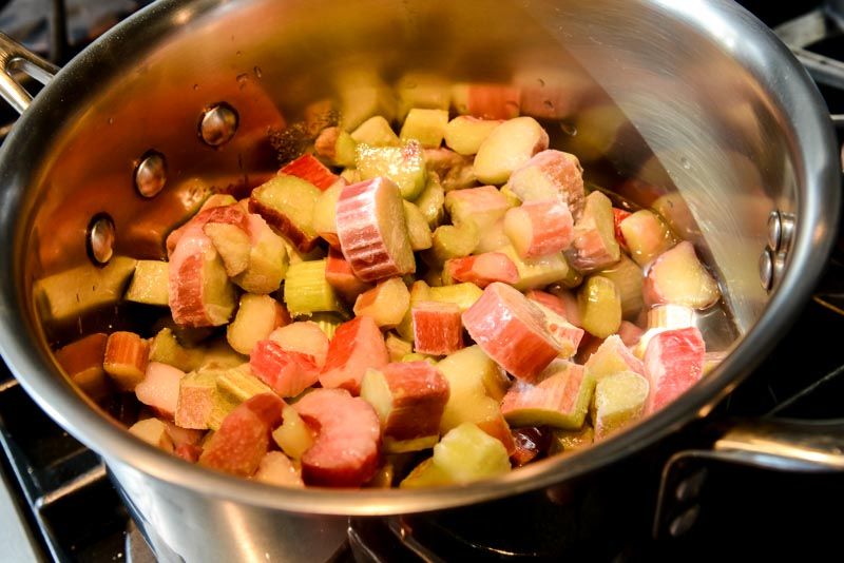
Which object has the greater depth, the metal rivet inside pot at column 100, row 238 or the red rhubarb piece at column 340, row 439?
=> The metal rivet inside pot
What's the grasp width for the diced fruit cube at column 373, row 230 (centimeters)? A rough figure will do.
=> 2 cm
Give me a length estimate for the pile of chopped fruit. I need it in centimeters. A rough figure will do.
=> 19 cm
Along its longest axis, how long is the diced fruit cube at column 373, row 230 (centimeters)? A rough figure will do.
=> 3 cm
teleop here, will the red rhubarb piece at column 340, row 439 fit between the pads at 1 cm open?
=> No
